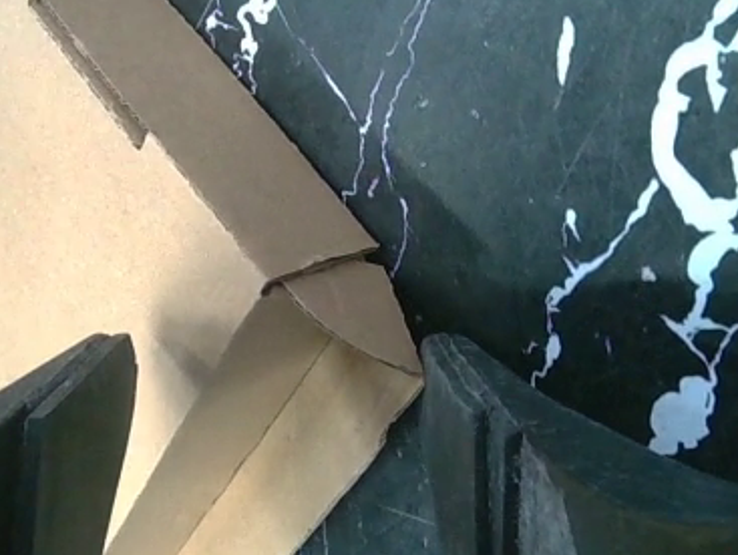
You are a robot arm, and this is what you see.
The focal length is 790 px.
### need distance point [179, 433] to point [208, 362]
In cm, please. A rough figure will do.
2

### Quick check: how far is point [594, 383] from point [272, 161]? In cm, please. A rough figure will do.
7

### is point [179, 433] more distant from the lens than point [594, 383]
Yep

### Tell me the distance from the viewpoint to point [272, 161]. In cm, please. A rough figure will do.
16

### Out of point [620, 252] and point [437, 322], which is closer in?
point [620, 252]

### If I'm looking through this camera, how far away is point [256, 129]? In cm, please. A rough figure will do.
16

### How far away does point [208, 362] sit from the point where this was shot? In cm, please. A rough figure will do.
15

